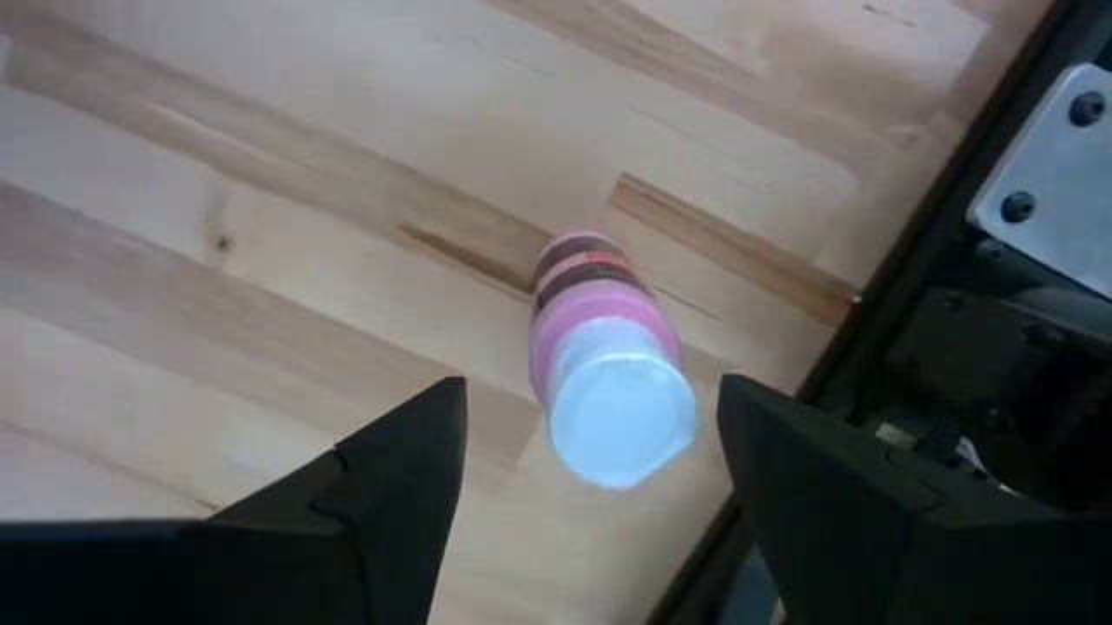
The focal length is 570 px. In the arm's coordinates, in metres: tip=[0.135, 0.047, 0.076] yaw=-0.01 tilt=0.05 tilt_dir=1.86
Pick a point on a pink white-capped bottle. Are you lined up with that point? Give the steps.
Pink white-capped bottle: pixel (600, 374)
Where the gripper would land: (609, 404)
Gap right in the image ≈ -0.002 m
Gap up in the image ≈ 0.011 m
Image right, in the arm's axes = (cos(yaw), sin(yaw)) = (cos(-0.01), sin(-0.01)) = (1.000, -0.010)
Image up, in the arm's axes = (-sin(yaw), cos(yaw)) = (0.010, 1.000)
Move = gap right × image right + gap up × image up = -0.002 × (1.000, -0.010) + 0.011 × (0.010, 1.000) = (-0.002, 0.011) m
Target = tip + move = (0.135, 0.047) + (-0.002, 0.011) = (0.133, 0.058) m
Distance to move = √((-0.002)² + 0.011²) = 0.011 m
Lined up (within 0.02 m)? 0.011 < 0.02, so yes
